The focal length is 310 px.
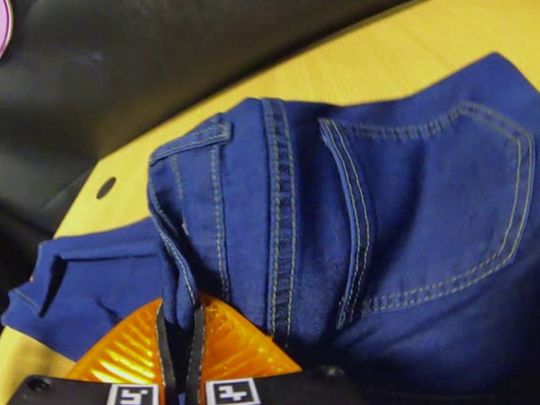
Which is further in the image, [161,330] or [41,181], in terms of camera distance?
[41,181]

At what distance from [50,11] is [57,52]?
8.8 cm

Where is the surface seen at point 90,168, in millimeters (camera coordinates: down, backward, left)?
(-85, -606, 408)

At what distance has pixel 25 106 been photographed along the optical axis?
430 mm

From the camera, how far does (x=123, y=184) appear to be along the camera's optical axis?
17.84 inches

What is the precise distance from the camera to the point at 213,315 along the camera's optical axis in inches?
4.39

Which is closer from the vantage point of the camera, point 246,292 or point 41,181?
point 246,292

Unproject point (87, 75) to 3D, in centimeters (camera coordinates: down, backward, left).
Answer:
(-24.5, -40.3, 30.0)

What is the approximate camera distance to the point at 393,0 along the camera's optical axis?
328 mm

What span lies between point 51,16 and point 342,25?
1.502ft

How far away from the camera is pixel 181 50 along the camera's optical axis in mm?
392

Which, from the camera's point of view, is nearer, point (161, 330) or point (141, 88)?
point (161, 330)

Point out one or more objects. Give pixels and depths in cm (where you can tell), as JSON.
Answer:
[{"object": "jeans", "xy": [385, 226]}, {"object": "back pocket", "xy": [429, 200]}, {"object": "table", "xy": [375, 62], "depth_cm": 30.0}]

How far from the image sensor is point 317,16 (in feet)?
1.171

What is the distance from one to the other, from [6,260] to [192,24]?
0.886m

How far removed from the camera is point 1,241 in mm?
648

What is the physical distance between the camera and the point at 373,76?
290mm

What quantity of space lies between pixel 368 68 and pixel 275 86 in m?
0.139
